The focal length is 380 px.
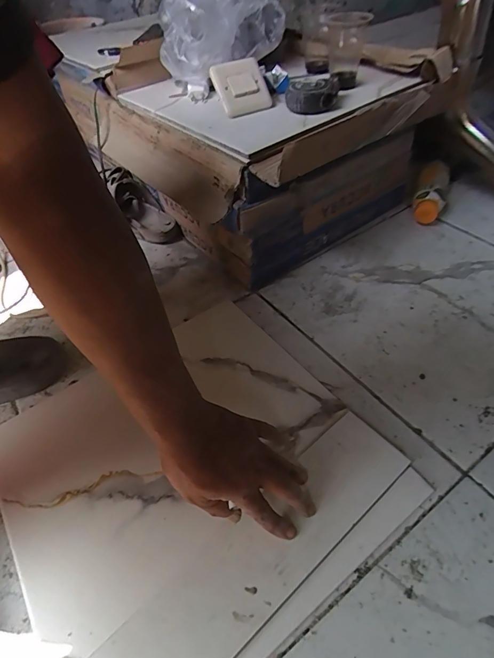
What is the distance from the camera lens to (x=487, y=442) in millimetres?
453

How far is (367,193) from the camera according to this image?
0.687m

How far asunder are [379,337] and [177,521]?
36.9cm

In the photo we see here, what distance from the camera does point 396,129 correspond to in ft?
1.857

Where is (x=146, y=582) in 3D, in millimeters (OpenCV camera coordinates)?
(-100, 252, 382)

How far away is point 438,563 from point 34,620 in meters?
0.396

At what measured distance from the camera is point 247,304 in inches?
25.47

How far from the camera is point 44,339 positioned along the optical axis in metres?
0.581

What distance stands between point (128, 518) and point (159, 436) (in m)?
0.159

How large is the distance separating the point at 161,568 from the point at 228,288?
43.0 centimetres

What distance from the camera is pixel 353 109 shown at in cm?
54.8

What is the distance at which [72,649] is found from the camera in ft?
1.151

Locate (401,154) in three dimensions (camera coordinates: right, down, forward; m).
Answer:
(0.264, -0.298, 0.657)

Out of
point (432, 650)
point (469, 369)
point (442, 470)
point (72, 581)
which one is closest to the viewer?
point (432, 650)

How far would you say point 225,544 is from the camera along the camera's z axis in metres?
0.389

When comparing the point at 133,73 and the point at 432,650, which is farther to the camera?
the point at 133,73

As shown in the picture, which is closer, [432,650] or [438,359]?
[432,650]

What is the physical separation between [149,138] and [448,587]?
29.66 inches

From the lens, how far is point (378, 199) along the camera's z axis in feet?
2.350

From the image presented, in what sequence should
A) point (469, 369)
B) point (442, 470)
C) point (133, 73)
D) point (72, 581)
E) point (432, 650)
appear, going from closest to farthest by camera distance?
point (432, 650), point (72, 581), point (442, 470), point (469, 369), point (133, 73)

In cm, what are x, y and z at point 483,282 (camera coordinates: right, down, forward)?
(38.1, -7.4, 61.9)

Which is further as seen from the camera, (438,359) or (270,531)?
(438,359)

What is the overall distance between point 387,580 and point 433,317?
0.366 metres
